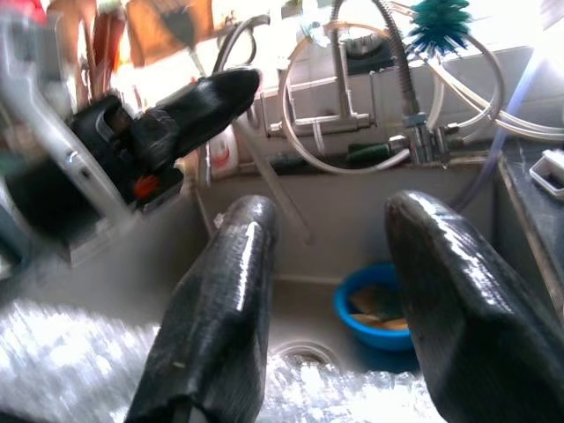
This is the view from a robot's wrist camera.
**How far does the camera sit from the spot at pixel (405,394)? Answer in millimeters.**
128

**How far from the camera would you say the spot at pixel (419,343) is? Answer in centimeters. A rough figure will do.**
8

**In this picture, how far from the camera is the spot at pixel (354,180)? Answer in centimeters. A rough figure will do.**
56

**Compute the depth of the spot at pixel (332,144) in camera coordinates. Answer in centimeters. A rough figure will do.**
57

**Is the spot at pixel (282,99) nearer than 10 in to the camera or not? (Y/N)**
N

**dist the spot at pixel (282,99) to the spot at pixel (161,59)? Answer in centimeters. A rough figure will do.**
28

